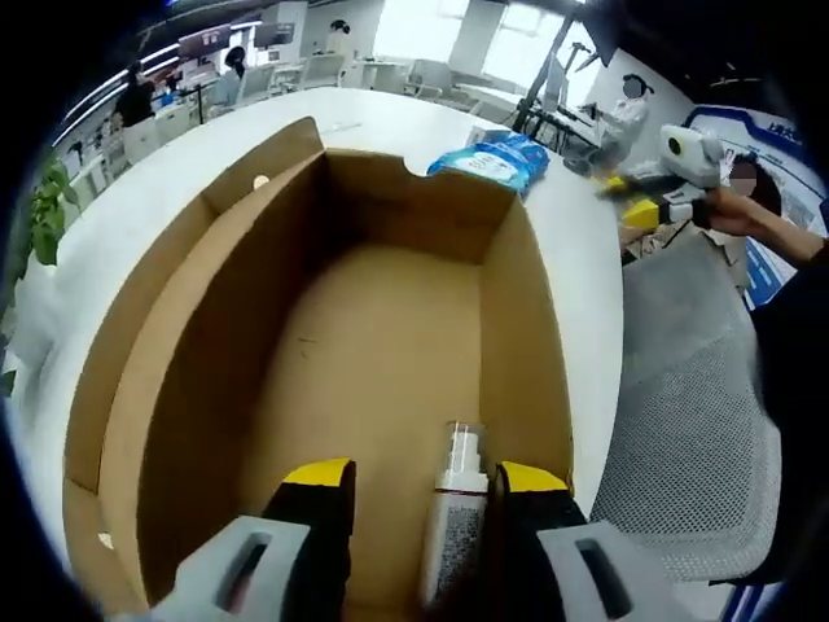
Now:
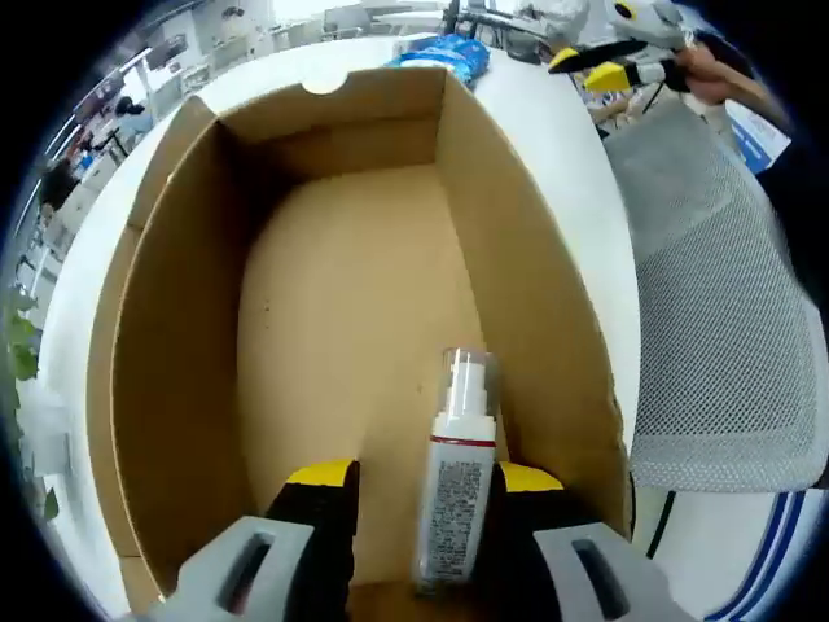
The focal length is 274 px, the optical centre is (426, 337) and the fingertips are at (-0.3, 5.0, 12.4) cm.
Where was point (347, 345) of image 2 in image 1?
[371, 396]
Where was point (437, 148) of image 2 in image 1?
[486, 255]
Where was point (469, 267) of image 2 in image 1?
[483, 365]
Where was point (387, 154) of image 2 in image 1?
[446, 245]
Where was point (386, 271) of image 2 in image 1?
[419, 347]
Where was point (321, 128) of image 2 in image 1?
[406, 203]
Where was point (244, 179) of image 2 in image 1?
[326, 215]
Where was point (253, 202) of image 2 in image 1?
[325, 238]
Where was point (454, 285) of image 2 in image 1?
[467, 375]
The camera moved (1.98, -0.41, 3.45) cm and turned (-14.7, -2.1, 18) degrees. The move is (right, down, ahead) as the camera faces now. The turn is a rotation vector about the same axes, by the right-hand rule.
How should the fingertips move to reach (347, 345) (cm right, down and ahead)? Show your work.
Same point in image 1: (371, 396)
Lens distortion: small
Without the rotation = (371, 396) rotated by (14.7, 2.1, -18) degrees = (392, 338)
Shift in x = 392 - 347 = 45 px
Pixels from centre = 392 - 426 = -34 px
Depth = (focal length * move right - pixels from centre * move ahead) / shift = (274 * 1.98 - (-34) * 3.45) / 45 = (542.52 - (-117.3)) / 45 = 659.82 / 45 = 14.7 cm
Right of the camera ≈ -4.4 cm
Down from the camera ≈ 0.4 cm
From the fingertips = (right, down, depth) - fingertips = (-4.4, 0.4, 14.7) - (-0.3, 5.0, 12.4) = (-4.1, -4.6, 2.3) cm
Between the fingers? no
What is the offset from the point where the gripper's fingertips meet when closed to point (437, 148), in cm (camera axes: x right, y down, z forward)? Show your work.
Same point in image 1: (486, 255)
Lens distortion: significant, but it mostly cancels in the depth
Without the rotation = (486, 255) rotated by (14.7, 2.1, -18) degrees = (461, 151)
Shift in x = 461 - 437 = 24 px
Pixels from centre = 461 - 426 = 35 px
Depth = (focal length * move right - pixels from centre * move ahead) / shift = (274 * 1.98 - 35 * 3.45) / 24 = (542.52 - 120.75) / 24 = 421.77 / 24 = 17.6 cm
Right of the camera ≈ 0.8 cm
Down from the camera ≈ -14.8 cm
From the fingertips = (right, down, depth) - fingertips = (0.8, -14.8, 17.6) - (-0.3, 5.0, 12.4) = (1.1, -19.8, 5.2) cm
Between the fingers? no
